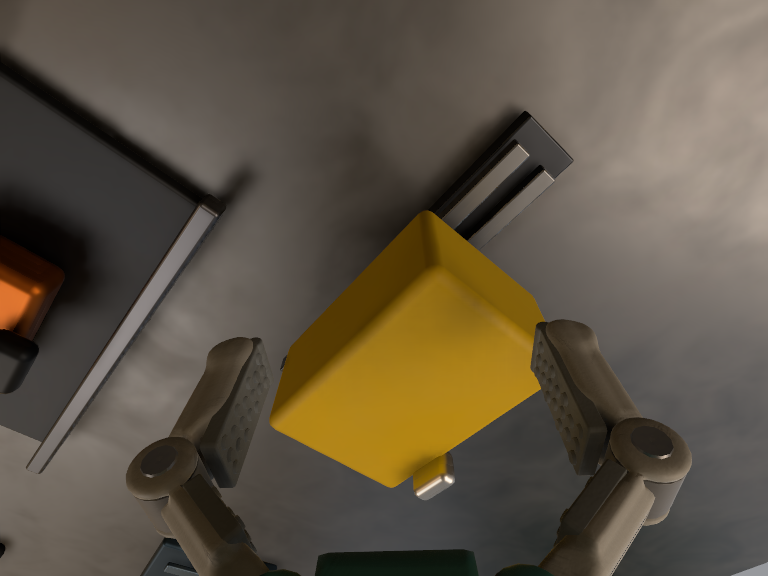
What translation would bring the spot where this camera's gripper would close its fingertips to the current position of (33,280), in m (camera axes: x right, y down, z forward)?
(-0.157, -0.020, 0.075)

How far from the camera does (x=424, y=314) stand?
0.432 ft

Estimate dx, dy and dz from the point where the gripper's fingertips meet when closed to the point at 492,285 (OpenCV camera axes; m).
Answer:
(0.032, -0.017, 0.029)

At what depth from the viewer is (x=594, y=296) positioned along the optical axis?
23.1cm

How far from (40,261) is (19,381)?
5.9 cm

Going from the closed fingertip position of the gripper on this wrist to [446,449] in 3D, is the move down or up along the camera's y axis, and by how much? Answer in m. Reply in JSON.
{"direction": "down", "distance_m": 0.044}

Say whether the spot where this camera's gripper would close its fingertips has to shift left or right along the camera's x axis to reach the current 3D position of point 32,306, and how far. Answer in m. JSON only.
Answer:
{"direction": "left", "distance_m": 0.160}

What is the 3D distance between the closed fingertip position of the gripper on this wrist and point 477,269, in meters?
0.046

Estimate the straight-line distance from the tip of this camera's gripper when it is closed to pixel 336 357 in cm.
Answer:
3.2

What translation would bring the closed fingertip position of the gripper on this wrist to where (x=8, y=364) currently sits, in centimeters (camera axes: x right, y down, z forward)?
(-17.2, 1.8, 8.0)

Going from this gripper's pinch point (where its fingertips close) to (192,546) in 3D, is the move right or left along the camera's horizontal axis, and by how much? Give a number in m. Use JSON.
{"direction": "left", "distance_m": 0.036}

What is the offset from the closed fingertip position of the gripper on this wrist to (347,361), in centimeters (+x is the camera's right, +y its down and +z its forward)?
(-1.6, 0.7, 2.4)

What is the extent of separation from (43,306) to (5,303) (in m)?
0.013

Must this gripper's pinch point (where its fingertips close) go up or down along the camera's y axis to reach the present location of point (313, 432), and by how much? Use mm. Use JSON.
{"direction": "down", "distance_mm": 36}

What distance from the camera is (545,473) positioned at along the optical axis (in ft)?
1.034

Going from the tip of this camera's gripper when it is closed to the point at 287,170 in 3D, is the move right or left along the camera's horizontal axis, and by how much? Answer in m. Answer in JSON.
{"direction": "left", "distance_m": 0.047}

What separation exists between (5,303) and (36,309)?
0.011m

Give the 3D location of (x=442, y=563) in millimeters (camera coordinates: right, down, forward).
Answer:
(8, 36, 58)

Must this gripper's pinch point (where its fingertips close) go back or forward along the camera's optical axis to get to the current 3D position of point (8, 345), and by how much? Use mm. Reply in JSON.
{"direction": "forward", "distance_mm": 78}

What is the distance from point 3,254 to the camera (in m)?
0.192
